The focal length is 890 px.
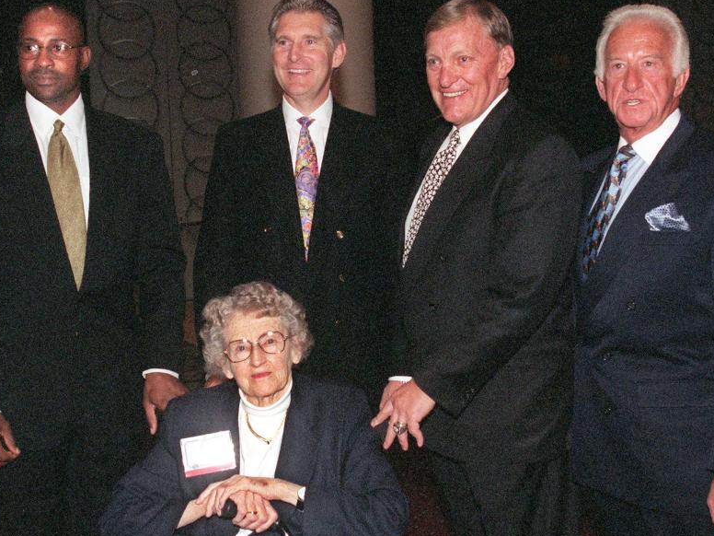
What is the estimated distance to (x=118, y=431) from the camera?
2.38 metres

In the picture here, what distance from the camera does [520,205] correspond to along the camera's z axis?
1.94 m

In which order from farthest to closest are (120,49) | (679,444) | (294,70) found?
(120,49) → (294,70) → (679,444)

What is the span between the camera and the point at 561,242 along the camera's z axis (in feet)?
6.35

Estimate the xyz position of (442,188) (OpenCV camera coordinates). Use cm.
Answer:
(20, -19, 206)

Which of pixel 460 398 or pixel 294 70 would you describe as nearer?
pixel 460 398

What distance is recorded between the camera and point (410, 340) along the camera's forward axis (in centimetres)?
215

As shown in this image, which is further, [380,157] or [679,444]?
[380,157]

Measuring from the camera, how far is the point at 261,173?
246cm

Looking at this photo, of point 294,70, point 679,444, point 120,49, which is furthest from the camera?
point 120,49

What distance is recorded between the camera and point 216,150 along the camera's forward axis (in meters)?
2.55

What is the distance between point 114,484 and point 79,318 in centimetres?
47

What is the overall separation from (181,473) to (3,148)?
0.94 meters

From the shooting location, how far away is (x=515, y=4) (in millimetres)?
8602

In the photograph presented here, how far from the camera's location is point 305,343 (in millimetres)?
2237

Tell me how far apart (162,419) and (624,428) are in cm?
109

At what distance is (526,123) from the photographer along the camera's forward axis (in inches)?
80.1

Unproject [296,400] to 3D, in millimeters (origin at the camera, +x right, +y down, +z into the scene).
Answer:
(-146, 321, 2155)

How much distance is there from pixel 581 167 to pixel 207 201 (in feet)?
3.39

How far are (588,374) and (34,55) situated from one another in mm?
1573

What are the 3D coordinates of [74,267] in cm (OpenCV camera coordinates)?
(-73, 0, 229)

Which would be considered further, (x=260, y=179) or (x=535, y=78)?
(x=535, y=78)

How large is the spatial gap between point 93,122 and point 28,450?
0.88 meters
